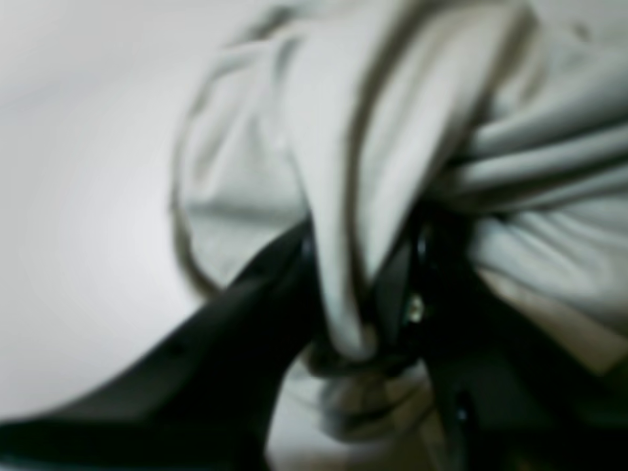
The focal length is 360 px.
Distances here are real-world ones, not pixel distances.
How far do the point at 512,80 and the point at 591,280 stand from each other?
0.066 metres

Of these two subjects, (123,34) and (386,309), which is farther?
(123,34)

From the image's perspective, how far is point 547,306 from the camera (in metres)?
0.102

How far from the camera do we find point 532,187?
0.347ft

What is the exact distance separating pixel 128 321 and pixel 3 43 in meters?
0.162

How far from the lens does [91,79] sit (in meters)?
0.186

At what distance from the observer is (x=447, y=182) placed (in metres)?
0.105

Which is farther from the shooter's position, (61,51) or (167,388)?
(61,51)

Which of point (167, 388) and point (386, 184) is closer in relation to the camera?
point (167, 388)

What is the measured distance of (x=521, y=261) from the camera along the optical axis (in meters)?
0.106

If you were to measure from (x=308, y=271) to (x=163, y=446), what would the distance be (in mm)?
55

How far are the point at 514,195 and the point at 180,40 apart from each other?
0.167 meters

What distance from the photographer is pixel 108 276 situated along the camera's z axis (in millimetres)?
166

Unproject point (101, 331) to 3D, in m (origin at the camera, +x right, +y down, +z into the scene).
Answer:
(-0.089, 0.041, 0.162)

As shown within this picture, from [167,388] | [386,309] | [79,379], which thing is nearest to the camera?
[167,388]

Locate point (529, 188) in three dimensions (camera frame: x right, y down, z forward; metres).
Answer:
(0.069, -0.015, 0.106)

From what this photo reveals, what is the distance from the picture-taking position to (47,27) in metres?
0.197

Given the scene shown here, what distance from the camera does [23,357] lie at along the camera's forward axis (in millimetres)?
168

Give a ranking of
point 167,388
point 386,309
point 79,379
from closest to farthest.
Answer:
point 167,388 → point 386,309 → point 79,379

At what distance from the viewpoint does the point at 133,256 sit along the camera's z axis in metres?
0.163

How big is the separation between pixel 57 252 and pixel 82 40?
106 mm

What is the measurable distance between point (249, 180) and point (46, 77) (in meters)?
0.141

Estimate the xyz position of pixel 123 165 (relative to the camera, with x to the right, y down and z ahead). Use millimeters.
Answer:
(-83, -31, 170)
